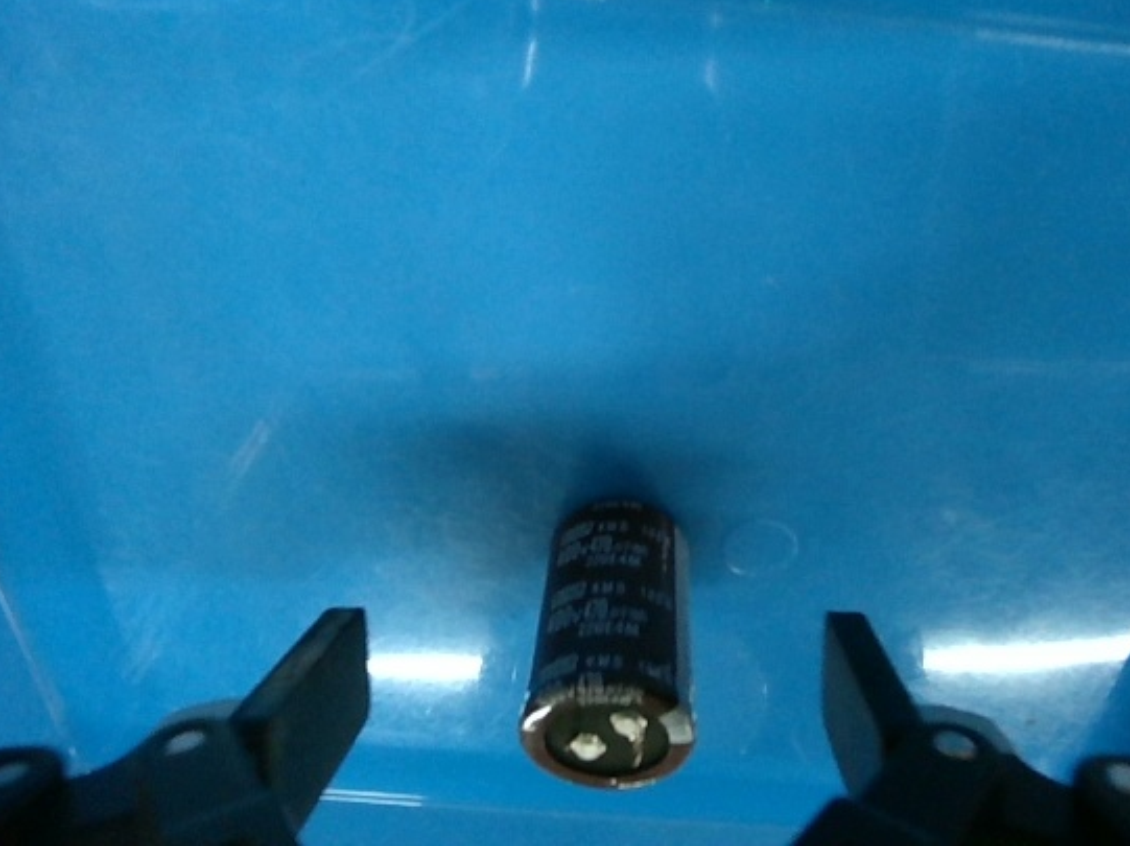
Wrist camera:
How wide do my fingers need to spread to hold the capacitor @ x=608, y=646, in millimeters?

28 mm.

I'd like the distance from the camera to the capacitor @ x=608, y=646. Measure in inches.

5.4 in.

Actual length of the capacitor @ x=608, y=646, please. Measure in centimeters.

5.3 cm.

